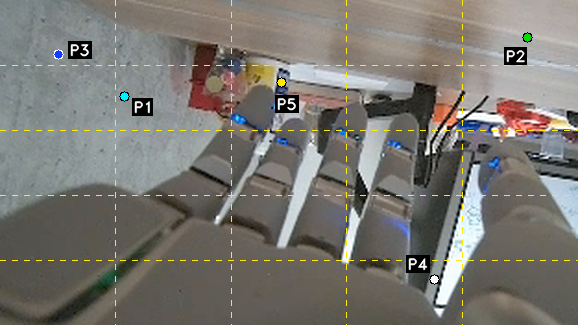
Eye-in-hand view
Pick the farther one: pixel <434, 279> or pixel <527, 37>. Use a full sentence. In this photo, of pixel <434, 279> and pixel <527, 37>, the more distant one is pixel <434, 279>.
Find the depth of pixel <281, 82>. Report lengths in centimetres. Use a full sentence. The distance between the lens and pixel <281, 82> is 101.5 cm.
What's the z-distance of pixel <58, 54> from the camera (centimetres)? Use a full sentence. The depth at pixel <58, 54> is 61.2 cm.
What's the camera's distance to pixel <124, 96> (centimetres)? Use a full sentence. Measured from the camera, pixel <124, 96> is 80.4 cm away.
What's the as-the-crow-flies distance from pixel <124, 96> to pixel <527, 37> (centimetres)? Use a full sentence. A string stretched from pixel <124, 96> to pixel <527, 37> would measure 67.2 cm.
